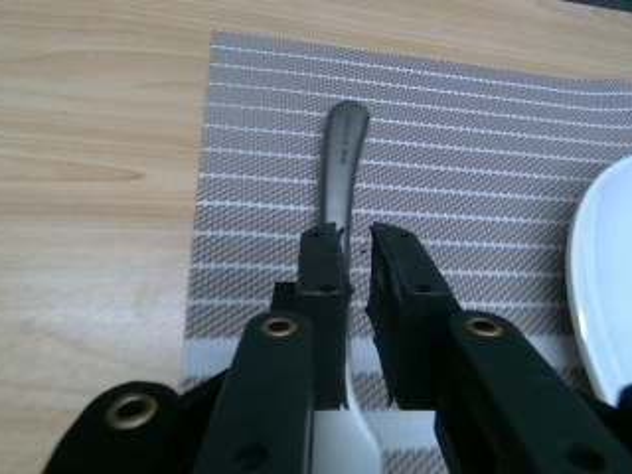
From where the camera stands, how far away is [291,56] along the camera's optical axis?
207 mm

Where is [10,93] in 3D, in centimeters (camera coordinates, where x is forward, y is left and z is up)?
(16.3, 11.8, 5.6)

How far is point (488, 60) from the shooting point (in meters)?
0.240

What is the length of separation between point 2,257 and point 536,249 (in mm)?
193

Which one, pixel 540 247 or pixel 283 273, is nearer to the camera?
pixel 283 273

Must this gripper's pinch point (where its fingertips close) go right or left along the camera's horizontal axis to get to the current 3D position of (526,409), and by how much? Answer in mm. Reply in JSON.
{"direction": "right", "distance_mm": 17}

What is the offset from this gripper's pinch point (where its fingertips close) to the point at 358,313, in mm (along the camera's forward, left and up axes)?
(24, -4, -18)

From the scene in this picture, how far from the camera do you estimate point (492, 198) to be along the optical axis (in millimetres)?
186

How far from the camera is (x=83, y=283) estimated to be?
13.2 centimetres

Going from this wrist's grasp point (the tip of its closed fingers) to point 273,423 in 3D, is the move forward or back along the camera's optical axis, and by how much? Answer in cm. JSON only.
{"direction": "back", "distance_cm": 6.2}

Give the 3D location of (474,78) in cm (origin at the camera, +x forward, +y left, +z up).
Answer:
(22.8, -8.5, 8.5)

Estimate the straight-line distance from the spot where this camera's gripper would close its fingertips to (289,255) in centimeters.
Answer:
4.3

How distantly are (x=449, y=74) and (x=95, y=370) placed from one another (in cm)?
21.0

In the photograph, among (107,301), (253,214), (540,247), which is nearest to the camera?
(107,301)

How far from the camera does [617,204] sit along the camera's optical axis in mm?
179

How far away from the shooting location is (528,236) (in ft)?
0.587

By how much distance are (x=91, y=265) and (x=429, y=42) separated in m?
0.206

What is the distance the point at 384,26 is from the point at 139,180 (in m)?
0.162

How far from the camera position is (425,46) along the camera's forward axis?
23.5cm

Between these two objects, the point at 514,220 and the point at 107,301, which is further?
the point at 514,220

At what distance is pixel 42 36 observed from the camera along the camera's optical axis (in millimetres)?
181

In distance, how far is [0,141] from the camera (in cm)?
15.1

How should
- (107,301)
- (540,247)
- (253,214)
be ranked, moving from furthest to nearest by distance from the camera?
1. (540,247)
2. (253,214)
3. (107,301)

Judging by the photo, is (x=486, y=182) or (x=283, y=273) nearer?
(x=283, y=273)

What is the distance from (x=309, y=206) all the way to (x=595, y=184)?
0.117m

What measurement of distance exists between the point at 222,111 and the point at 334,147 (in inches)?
2.02

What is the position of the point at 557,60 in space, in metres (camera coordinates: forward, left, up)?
(0.255, -0.144, 0.106)
